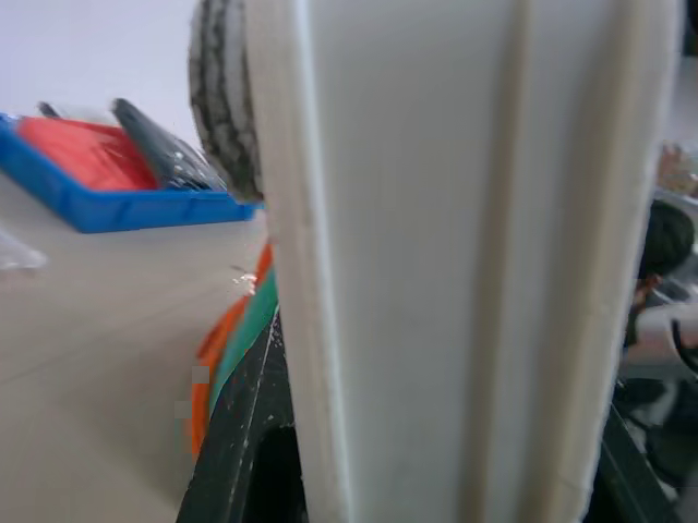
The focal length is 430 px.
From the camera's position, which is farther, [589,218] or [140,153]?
[140,153]

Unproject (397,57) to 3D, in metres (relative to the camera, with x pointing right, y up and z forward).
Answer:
(0.006, 0.025, 0.051)

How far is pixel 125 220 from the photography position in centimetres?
52.8

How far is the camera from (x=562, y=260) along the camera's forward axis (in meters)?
0.06

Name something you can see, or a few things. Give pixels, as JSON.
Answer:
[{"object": "box", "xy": [458, 262]}]

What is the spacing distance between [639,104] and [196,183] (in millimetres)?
625

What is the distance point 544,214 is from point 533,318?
0.048 feet

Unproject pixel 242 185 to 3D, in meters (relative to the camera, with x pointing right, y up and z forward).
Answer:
(-0.015, 0.011, 0.061)

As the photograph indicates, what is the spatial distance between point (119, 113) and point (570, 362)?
2.379 feet

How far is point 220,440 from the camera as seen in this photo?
0.06 metres

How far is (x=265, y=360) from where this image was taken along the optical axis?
0.07 metres

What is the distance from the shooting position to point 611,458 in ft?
0.21

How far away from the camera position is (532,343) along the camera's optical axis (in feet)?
0.20

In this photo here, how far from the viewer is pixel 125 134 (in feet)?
2.07

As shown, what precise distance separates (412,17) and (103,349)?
37.9cm

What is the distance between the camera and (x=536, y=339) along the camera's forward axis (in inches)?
2.36
